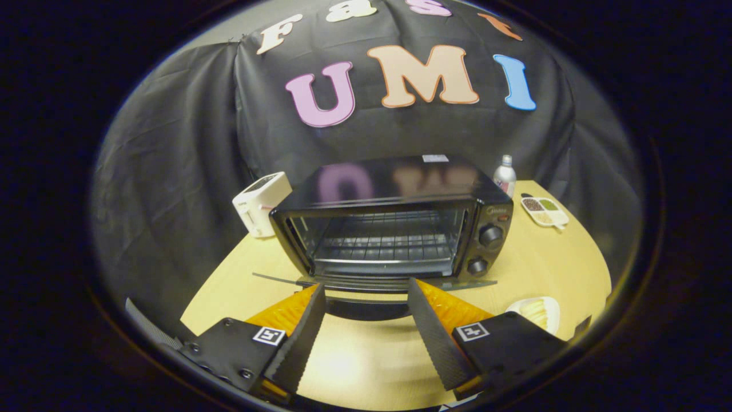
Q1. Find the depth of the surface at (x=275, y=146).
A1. I'd say 0.749 m.

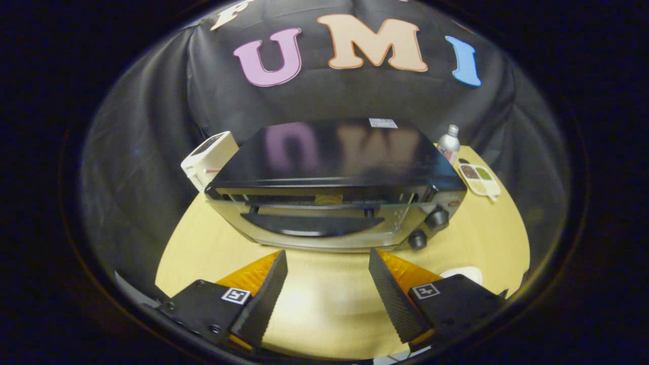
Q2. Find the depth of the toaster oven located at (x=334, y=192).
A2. I'd say 0.169 m.

